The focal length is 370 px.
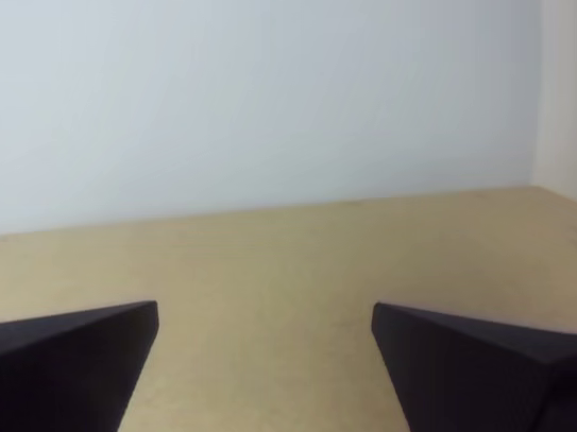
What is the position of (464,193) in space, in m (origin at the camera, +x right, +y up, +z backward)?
(0.365, 0.046, -0.695)

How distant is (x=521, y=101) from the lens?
3.144 feet

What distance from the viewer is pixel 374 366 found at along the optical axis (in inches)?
10.07

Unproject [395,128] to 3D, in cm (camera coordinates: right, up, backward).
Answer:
(26.0, 20.9, -84.1)

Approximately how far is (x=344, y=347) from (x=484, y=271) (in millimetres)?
231

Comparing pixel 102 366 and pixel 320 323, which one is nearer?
pixel 102 366

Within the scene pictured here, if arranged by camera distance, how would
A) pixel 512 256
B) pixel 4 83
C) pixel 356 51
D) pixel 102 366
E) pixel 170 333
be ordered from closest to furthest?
pixel 102 366, pixel 170 333, pixel 512 256, pixel 4 83, pixel 356 51

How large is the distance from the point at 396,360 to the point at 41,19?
0.786 m

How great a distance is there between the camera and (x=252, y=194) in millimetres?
785

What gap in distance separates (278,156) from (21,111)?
1.818 feet

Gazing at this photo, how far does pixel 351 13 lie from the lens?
2.329 ft

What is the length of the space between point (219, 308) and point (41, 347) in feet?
0.924

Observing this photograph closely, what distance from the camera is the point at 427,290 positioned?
0.360 m

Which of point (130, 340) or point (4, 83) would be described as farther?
point (4, 83)

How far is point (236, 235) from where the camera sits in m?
0.478

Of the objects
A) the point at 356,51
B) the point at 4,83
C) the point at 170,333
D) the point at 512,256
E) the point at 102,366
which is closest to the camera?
the point at 102,366

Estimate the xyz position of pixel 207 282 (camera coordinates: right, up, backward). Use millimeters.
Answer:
(-82, -69, -365)

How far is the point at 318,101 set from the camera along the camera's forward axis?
2.487 ft

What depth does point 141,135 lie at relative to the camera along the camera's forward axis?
2.195 feet

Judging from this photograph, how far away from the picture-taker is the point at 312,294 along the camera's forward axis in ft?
1.153

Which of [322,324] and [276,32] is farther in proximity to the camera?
[276,32]

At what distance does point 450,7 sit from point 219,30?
0.599 m

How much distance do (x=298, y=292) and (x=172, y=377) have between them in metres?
0.155
